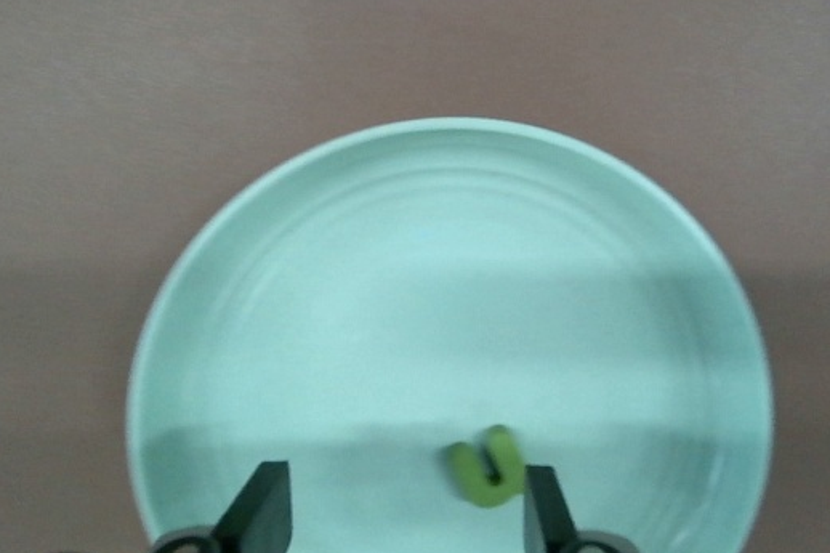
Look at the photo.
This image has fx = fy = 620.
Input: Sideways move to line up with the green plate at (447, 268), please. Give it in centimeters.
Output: 1.0 cm to the right
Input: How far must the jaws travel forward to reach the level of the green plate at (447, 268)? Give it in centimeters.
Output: 4.5 cm
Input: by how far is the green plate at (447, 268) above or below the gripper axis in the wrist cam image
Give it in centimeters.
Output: 5.6 cm up
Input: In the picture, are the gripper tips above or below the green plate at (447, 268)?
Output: below
